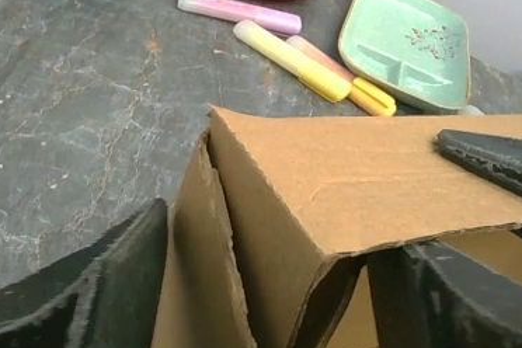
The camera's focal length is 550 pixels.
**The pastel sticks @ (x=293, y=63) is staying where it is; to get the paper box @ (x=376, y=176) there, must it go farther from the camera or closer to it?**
Farther

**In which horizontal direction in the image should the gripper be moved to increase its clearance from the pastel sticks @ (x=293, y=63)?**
Left

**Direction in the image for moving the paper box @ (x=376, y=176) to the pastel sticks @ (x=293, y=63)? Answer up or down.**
Up

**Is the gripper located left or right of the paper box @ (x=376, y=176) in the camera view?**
Left

